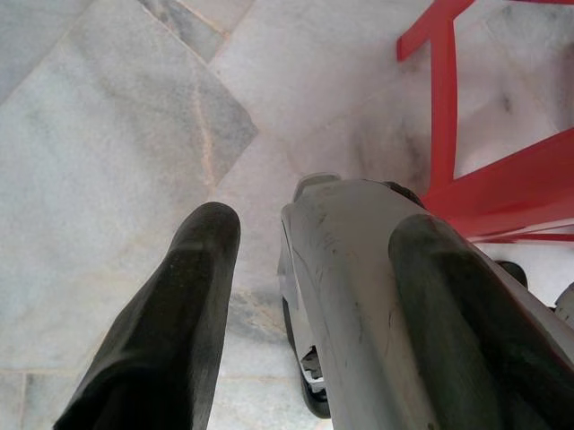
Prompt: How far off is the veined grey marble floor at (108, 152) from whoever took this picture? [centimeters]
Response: It's 55.0 centimeters away.

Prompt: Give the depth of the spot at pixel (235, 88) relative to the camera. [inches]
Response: About 22.1 inches.

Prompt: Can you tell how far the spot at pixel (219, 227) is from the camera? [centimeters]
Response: The depth is 8.6 centimeters.

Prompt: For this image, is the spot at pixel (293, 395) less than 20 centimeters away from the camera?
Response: no

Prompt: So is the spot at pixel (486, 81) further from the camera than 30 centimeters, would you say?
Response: yes

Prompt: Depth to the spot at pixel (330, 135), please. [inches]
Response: Roughly 22.1 inches.

